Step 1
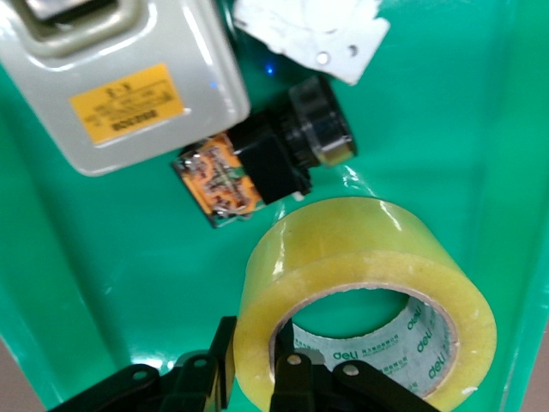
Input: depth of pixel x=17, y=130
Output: ~142mm
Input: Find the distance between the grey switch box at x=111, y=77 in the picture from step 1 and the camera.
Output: ~90mm
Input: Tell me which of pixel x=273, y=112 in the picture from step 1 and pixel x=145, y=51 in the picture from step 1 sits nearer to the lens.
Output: pixel x=145, y=51 in the picture from step 1
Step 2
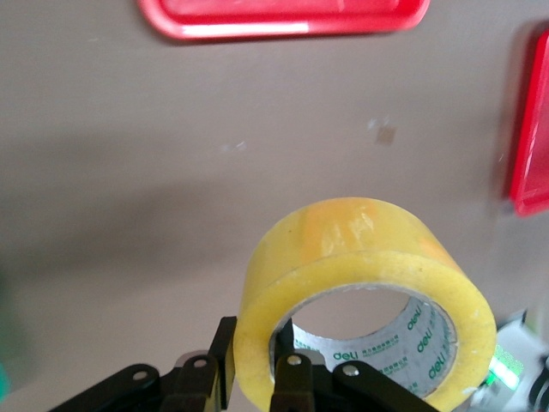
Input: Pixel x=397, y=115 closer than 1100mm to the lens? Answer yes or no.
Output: yes
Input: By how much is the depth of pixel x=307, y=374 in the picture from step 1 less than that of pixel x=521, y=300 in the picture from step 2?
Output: 675mm
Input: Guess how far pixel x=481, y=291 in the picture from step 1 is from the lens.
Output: ~178mm
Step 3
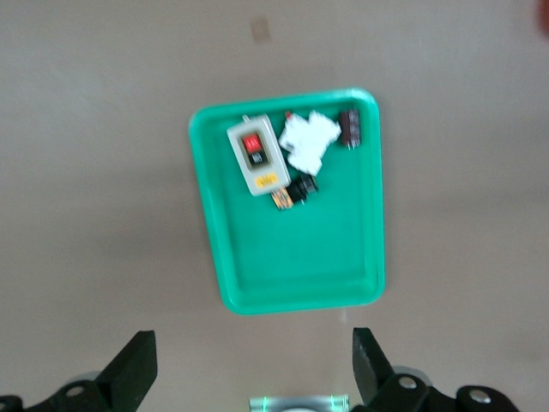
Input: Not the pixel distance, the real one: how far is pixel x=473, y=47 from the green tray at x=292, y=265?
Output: ~406mm
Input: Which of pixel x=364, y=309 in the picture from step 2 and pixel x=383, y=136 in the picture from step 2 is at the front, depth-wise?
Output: pixel x=383, y=136 in the picture from step 2
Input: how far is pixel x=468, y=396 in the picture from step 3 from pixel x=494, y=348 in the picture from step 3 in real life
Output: ~627mm
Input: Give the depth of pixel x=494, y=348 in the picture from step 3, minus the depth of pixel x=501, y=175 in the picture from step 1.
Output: 437mm
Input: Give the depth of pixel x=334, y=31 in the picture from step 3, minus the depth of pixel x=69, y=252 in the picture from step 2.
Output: 66mm
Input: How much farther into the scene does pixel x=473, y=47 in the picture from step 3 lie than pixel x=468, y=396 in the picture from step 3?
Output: ~348mm
